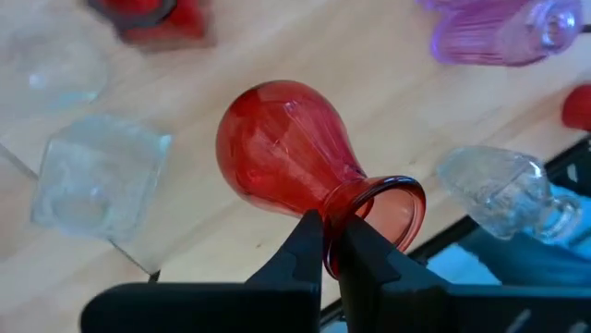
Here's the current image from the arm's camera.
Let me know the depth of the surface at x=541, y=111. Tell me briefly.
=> The depth is 37.0 centimeters.
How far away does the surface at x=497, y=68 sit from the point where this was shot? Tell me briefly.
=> Its depth is about 33.0 centimeters.
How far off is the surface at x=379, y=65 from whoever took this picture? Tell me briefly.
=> 25.0 centimeters from the camera.
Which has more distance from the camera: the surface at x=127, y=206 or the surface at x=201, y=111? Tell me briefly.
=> My answer is the surface at x=201, y=111.
